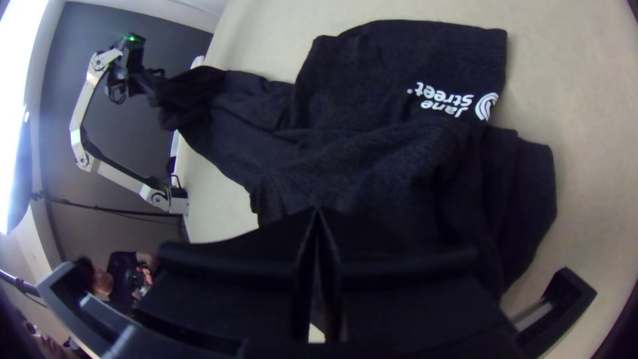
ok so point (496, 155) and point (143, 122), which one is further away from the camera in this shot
It's point (143, 122).
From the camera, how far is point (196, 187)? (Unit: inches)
Around 20.6 inches.
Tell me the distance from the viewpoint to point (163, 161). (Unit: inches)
Approximately 49.4 inches.
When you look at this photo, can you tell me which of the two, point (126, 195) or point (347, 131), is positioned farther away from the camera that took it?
point (126, 195)
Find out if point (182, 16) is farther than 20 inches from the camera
yes
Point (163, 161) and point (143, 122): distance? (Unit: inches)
Approximately 11.8 inches.
